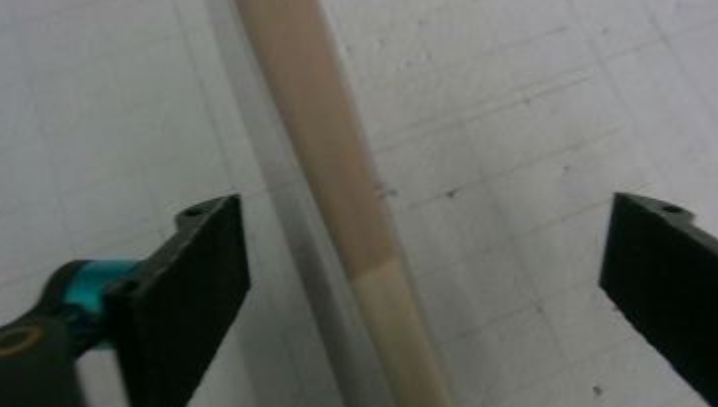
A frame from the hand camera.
Give me the depth of the surface at <532, 132>. Give it in cm. No need to be exact. Spell it out.
Thirteen centimetres.

Can you tell me whether the surface at <451, 126> or the surface at <699, 259> is closer to the camera?
The surface at <699, 259>.

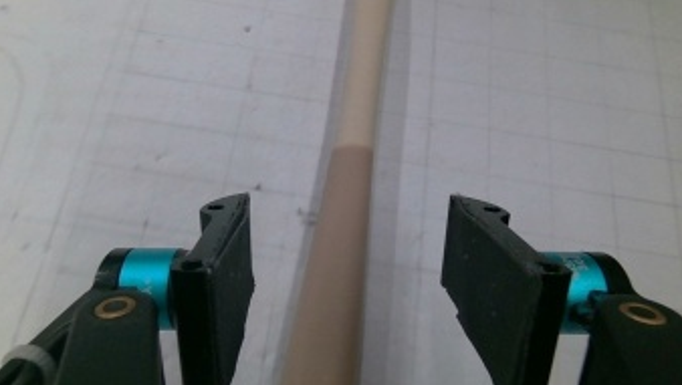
Give me the depth of the surface at <120, 202>. Give it in cm. No need to be exact. Spell it out.
Fifteen centimetres.

Can you tell me whether the surface at <444, 365> or the surface at <111, 299> is closer to the camera?
The surface at <111, 299>.

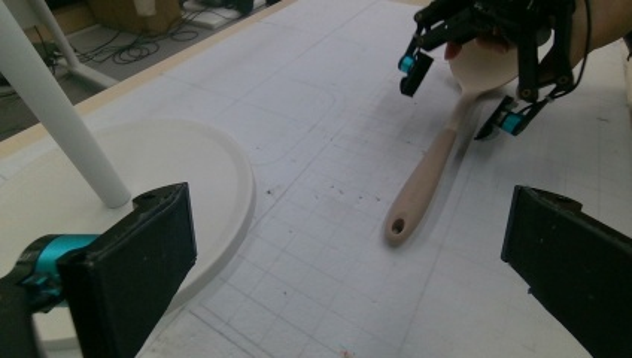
Give me the depth of the surface at <415, 258>. Give it in cm. No need to be exact. Spell it out.
Twenty-three centimetres.

Can you tell me whether the surface at <348, 297> or the surface at <538, 158> is closer to the camera?
The surface at <348, 297>.

